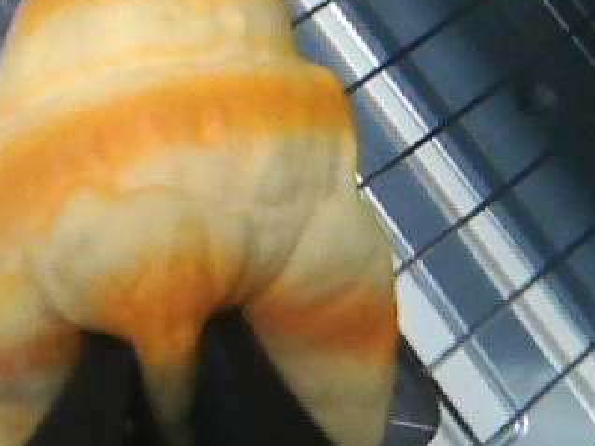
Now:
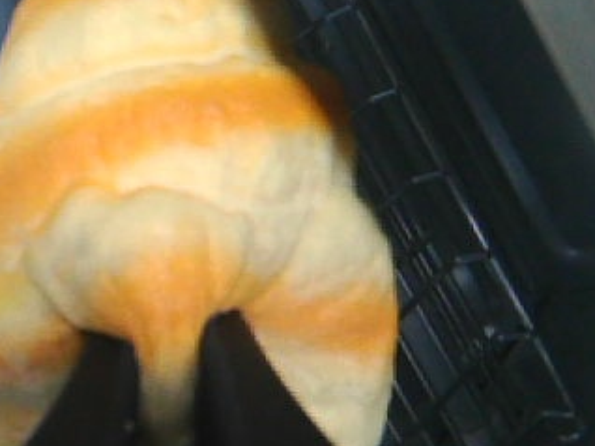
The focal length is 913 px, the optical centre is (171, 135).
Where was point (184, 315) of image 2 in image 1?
moved
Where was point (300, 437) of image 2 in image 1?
on the gripper
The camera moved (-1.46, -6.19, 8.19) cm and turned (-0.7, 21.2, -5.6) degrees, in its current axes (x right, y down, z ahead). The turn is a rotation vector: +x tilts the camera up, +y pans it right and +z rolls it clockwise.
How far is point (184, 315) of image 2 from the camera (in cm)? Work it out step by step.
In image 1: it moved, so can't triangulate
Estimated depth ≈ 9.9 cm
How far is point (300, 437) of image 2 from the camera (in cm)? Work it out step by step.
In image 1: it moves with the camera, so can't triangulate
Estimated depth ≈ 8.3 cm
